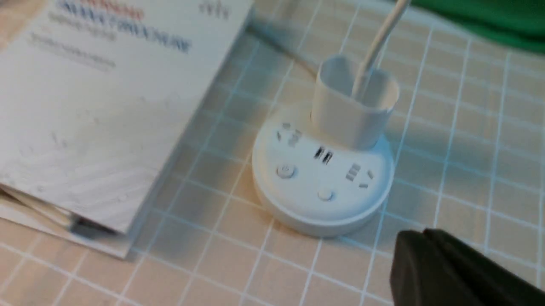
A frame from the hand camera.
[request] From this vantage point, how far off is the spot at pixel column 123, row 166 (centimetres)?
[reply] 33.7
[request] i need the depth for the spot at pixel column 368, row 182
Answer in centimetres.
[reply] 34.8
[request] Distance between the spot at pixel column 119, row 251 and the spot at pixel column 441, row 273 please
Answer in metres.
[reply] 0.304
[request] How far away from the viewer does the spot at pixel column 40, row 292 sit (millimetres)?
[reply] 321
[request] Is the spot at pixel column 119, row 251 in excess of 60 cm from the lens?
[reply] No
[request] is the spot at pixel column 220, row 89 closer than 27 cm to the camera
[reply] No
